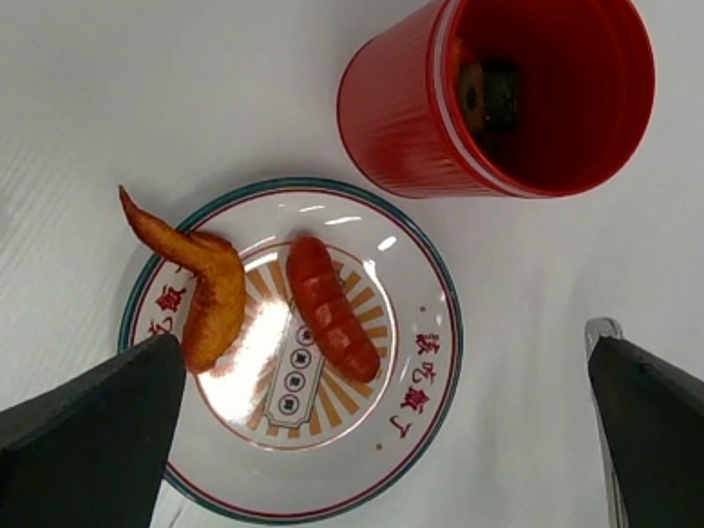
By my estimate, the spot at (239, 299) is 15 inches from the camera.
Along the camera's viewing axis, the spot at (91, 447) is 4 inches out.
By my estimate, the spot at (355, 28) is 17 inches from the camera.
The estimated distance from the spot at (686, 147) to the spot at (20, 398) is 18 inches.
